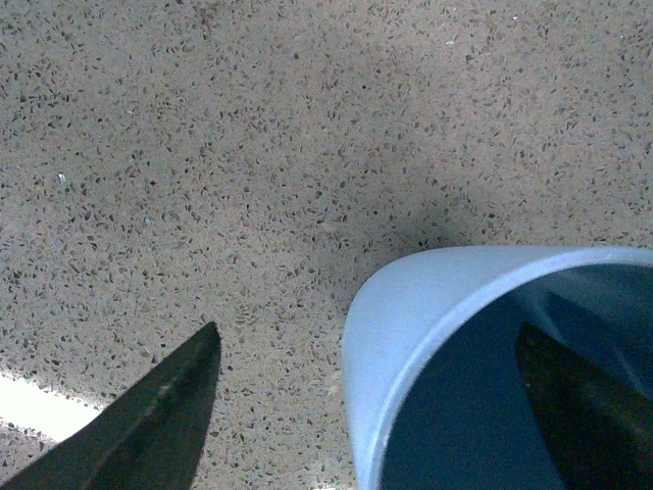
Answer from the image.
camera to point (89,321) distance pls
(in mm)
157 millimetres
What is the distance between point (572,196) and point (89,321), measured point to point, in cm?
20.4 centimetres
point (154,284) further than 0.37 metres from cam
no
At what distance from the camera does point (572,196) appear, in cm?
17.2 centimetres
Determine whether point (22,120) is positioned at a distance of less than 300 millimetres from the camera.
yes
